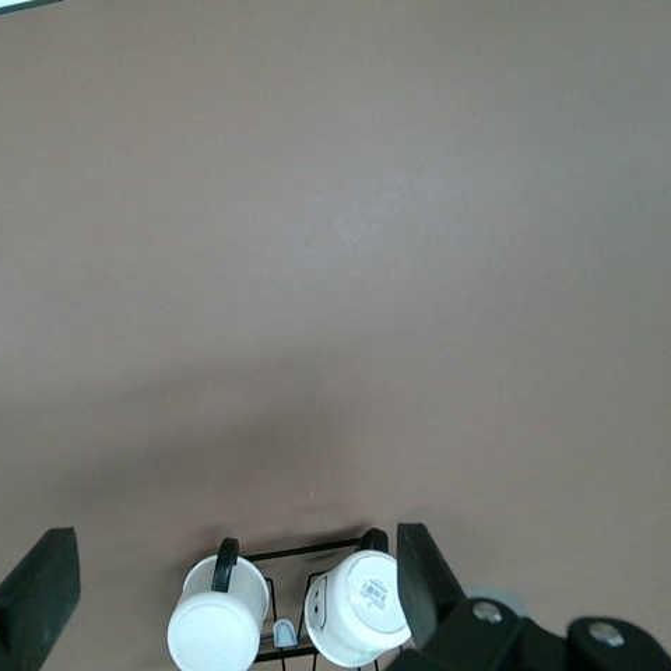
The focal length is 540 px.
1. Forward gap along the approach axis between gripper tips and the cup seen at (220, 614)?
30.8 cm ahead.
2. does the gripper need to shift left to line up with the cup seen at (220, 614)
Yep
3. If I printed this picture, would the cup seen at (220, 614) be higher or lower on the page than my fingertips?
The cup seen at (220, 614) is lower in the picture.
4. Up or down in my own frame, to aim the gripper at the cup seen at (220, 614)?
The gripper should go down.
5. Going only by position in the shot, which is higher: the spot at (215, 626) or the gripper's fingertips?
In the shot, the gripper's fingertips appear higher than the spot at (215, 626).
